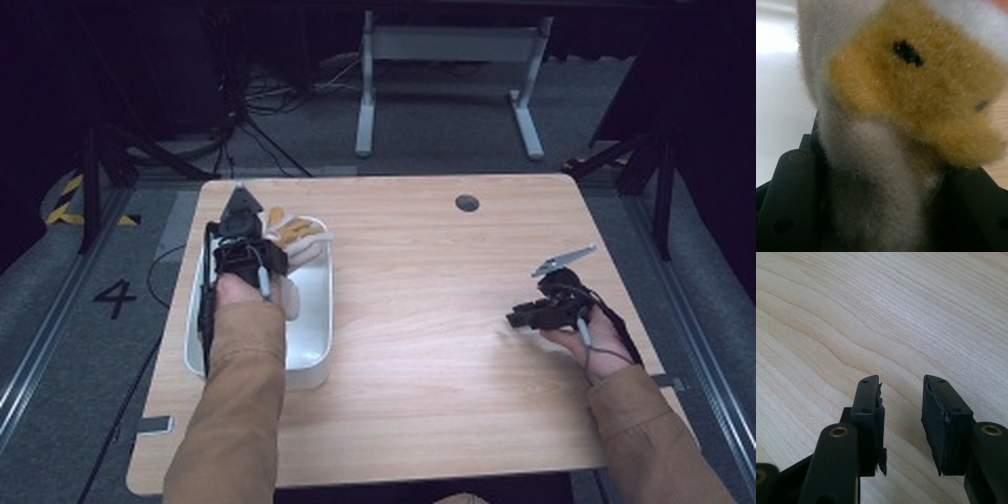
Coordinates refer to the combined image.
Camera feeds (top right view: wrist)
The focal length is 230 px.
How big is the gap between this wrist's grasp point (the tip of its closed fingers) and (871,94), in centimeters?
4.8

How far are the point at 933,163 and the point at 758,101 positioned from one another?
0.604 feet

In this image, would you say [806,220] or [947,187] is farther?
[947,187]

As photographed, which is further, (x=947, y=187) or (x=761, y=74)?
(x=761, y=74)

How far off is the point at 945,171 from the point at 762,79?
0.190 metres

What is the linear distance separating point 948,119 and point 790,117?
0.177 metres

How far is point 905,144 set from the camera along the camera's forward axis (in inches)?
2.63

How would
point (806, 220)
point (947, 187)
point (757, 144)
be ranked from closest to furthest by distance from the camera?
point (806, 220) < point (947, 187) < point (757, 144)

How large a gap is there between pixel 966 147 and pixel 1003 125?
263 mm

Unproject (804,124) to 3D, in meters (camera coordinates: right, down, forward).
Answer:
(-0.074, -0.002, 0.212)

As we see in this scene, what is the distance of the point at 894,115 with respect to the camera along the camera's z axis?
0.209 ft

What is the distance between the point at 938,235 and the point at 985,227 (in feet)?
0.073

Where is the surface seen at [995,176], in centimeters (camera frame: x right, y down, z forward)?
(13.4, 6.1, 29.4)

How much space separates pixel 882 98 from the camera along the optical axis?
62 millimetres

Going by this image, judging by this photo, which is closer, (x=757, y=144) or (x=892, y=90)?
(x=892, y=90)

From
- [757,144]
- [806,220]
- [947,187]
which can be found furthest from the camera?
[757,144]

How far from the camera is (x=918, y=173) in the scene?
69mm

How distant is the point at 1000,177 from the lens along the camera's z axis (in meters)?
0.297

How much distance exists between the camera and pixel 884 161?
63 mm

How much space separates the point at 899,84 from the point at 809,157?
4.0 centimetres

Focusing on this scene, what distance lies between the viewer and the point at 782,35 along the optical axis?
207mm

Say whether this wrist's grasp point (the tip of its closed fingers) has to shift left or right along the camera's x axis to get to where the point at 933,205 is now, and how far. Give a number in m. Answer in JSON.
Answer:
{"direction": "right", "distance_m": 0.027}

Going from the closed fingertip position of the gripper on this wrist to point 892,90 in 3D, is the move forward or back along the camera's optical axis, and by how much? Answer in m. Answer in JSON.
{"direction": "back", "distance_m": 0.045}

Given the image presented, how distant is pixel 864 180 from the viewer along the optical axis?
6.5 cm

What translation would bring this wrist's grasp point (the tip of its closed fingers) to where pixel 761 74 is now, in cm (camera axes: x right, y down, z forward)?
(-10.0, -4.4, 9.1)

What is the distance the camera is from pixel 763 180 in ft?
0.644

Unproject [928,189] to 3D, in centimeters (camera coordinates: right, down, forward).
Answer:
(1.4, 1.9, 7.1)
